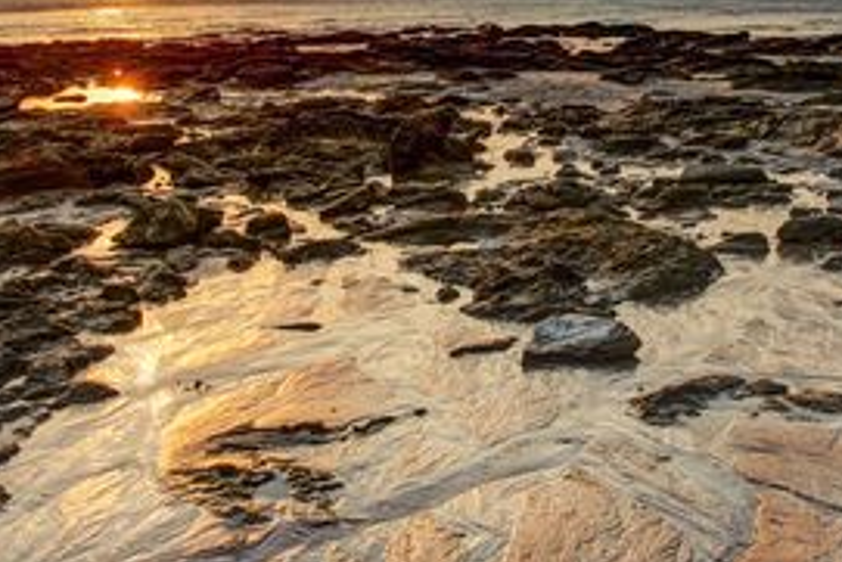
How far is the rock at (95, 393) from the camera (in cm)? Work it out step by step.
Edges: (64, 394), (120, 394)
Actual size ≈ 34.9 cm
Apparent size = 120 − 64 = 56 px
Focal length ≈ 1080 px
Depth = focal length × actual size ÷ apparent size = 1080 × 34.9 ÷ 56 = 673.1 cm
